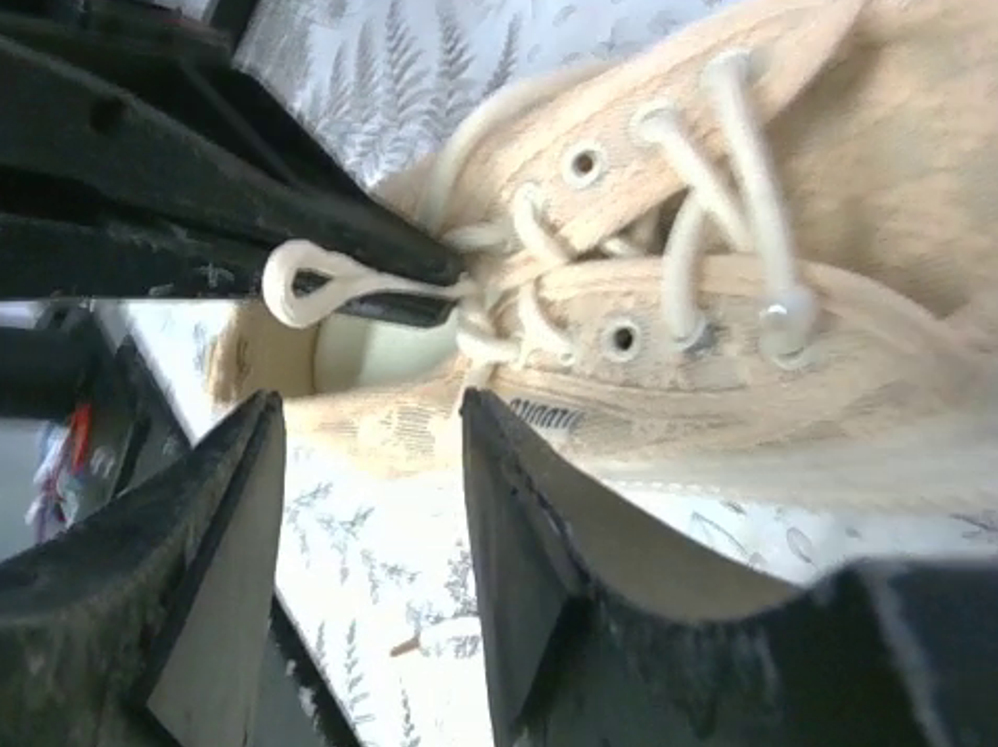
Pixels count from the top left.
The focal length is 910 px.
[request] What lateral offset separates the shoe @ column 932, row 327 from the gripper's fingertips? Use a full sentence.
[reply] The off-center distance of the shoe from the gripper centerline is 8.3 cm right.
